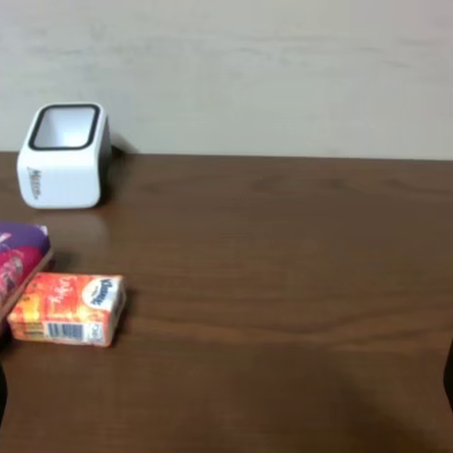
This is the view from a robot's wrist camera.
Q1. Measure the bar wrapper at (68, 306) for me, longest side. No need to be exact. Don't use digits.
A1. Seven centimetres

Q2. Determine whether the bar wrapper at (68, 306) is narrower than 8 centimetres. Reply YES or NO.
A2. YES

